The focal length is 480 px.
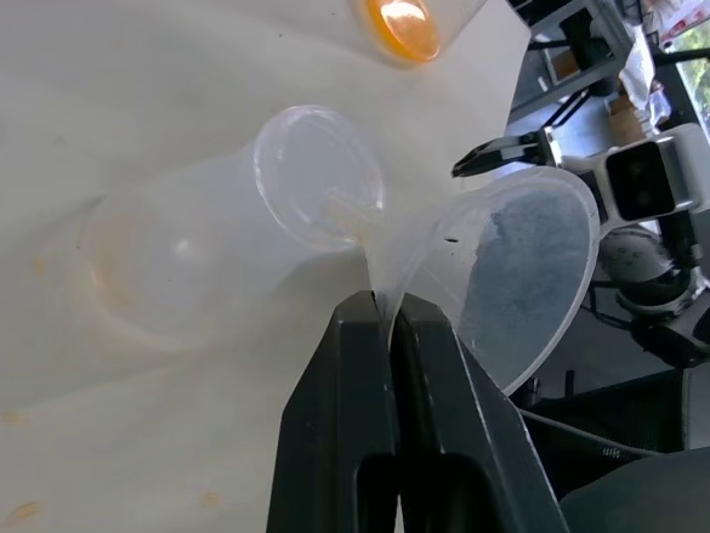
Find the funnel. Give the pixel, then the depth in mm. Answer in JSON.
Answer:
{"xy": [501, 279], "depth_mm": 133}

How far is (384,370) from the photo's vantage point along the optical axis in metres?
0.066

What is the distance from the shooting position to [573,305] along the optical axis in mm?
129

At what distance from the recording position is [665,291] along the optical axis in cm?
39.9

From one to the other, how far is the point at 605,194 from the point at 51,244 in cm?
29.3

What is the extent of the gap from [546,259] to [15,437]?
192mm

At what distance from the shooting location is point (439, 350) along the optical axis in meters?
0.070

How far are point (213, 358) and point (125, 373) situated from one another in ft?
0.128

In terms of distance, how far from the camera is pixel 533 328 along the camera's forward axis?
13.3 centimetres

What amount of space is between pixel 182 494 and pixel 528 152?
0.886 feet

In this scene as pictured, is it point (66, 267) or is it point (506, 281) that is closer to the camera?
point (506, 281)

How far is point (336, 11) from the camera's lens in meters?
0.363

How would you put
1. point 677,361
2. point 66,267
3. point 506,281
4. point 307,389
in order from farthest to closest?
1. point 677,361
2. point 66,267
3. point 506,281
4. point 307,389

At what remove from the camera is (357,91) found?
35.3cm

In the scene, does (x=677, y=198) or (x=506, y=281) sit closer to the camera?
(x=506, y=281)

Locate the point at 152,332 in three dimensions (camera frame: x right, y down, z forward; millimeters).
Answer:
(-91, 29, 209)

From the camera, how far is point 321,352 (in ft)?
0.237

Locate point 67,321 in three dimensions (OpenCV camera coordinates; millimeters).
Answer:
(-118, 22, 190)
